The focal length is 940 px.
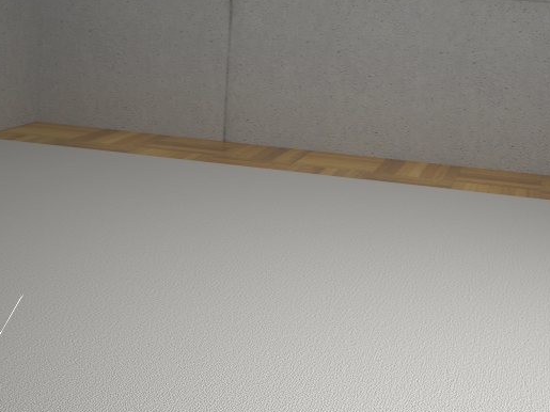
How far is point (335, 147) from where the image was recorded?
6233 mm

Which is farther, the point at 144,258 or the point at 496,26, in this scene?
the point at 496,26

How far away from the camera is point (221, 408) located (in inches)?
103

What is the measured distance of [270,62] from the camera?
6232 millimetres

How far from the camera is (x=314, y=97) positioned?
6200 millimetres

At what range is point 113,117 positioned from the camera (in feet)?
21.8

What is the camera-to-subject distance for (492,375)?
2884mm

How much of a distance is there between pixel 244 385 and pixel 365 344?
0.50m

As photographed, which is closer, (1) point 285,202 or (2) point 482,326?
(2) point 482,326

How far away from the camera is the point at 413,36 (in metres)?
5.92

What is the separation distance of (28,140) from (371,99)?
2202mm

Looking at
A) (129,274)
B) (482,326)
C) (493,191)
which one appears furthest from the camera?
(493,191)

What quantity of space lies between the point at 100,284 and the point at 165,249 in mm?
497

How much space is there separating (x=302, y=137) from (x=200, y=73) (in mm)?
827

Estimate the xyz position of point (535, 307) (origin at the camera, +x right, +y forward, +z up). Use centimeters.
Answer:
(96, 348, -38)

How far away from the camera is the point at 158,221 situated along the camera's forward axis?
14.4ft

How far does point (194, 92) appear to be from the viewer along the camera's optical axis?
643 centimetres

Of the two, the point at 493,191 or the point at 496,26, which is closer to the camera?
the point at 493,191

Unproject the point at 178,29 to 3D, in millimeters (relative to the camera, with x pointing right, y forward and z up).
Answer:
(-651, 6364, 1195)

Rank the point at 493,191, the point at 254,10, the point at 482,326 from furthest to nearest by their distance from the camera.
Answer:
the point at 254,10, the point at 493,191, the point at 482,326

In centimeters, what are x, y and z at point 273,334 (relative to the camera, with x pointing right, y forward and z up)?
(0, 313, -41)

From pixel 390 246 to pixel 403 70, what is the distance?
212 centimetres

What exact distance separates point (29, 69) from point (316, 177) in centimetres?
239
